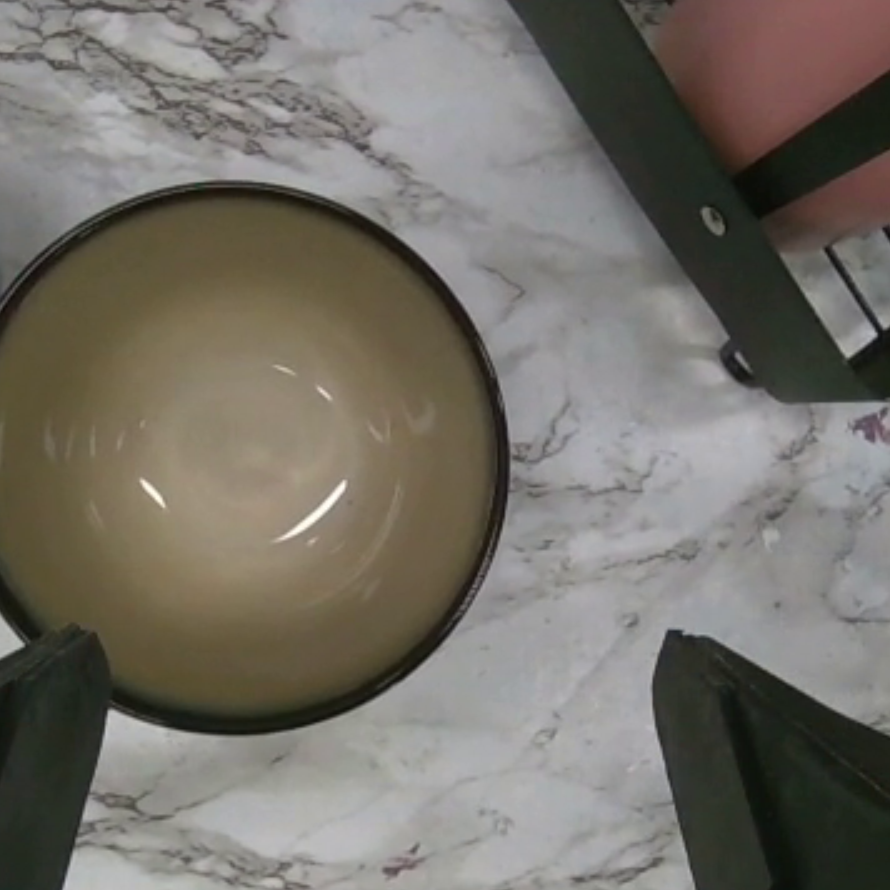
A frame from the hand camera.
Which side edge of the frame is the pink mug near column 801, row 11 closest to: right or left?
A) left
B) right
B) right
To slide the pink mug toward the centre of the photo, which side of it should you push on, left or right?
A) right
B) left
A) right
